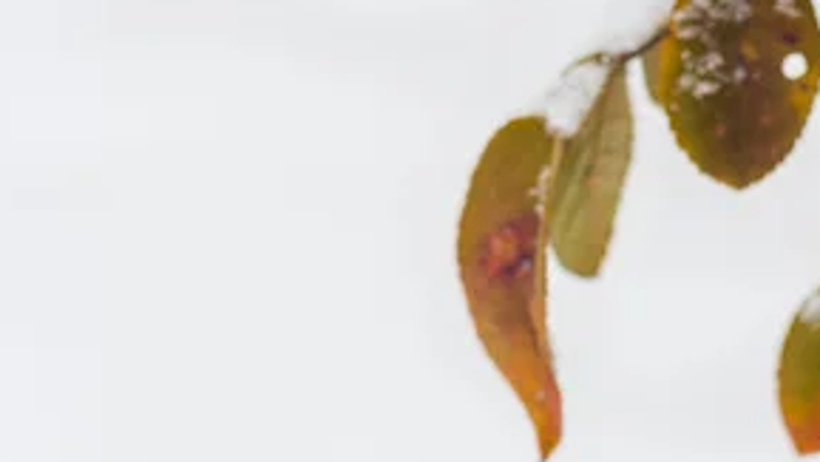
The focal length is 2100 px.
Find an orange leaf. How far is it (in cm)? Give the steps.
Position in the image: (512, 267)
Opposite edges: (503, 126), (540, 454)
Span in pixels = sqrt((540 - 503)**2 + (454 - 126)**2) = 330 px
True span ~ 4.6 cm
Distance = focal length * true span / span in pixels = 2100 * 4.6 / 330 = 29.3 cm
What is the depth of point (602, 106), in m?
0.30
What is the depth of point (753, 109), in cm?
29.7
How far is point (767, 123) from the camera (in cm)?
29.8
